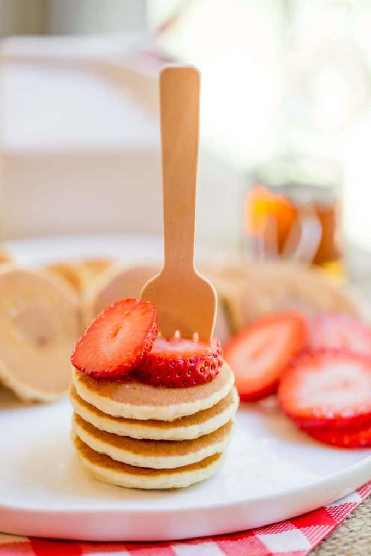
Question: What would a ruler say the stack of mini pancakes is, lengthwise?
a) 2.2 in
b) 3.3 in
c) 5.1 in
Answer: a)

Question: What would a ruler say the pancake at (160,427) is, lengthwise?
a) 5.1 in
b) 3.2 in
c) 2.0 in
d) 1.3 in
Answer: c)

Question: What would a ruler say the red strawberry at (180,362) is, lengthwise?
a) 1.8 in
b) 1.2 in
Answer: b)

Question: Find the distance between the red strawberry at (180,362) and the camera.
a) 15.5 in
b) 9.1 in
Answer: a)

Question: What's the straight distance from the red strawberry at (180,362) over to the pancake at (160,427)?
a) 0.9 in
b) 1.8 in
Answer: a)

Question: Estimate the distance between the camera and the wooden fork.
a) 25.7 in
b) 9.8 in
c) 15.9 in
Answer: c)

